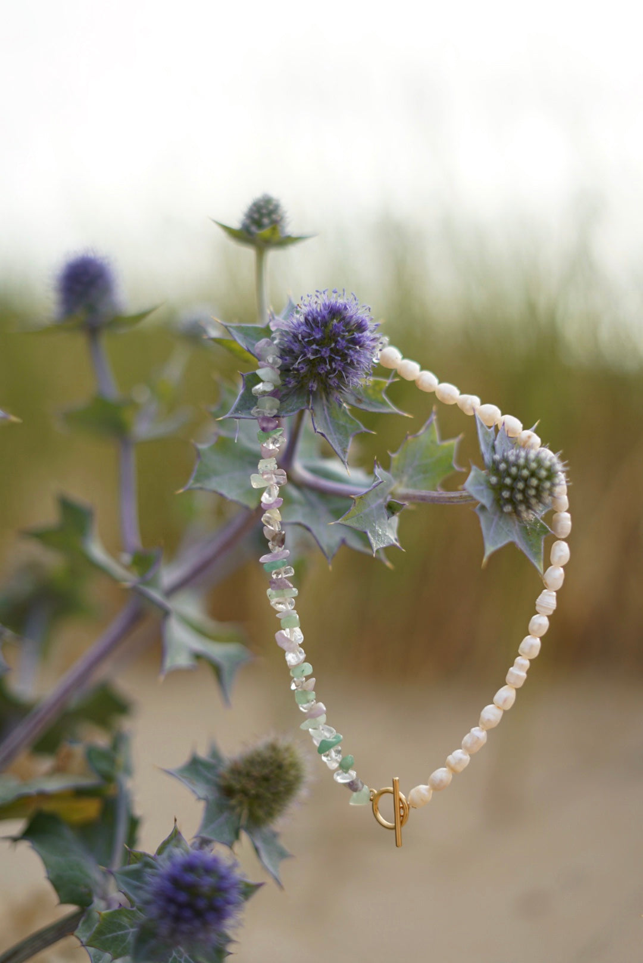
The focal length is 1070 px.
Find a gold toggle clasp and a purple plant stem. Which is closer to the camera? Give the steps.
Gold toggle clasp: pixel (396, 809), depth: about 34.1 cm
Purple plant stem: pixel (129, 497), depth: about 43.9 cm
Compare the depths: 34.1 < 43.9
Closer: gold toggle clasp
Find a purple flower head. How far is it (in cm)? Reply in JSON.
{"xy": [327, 344], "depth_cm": 30.9}
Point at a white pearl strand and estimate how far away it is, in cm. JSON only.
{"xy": [549, 577], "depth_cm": 33.7}
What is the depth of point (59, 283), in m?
0.434
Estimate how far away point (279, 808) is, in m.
0.348
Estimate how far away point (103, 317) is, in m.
0.435
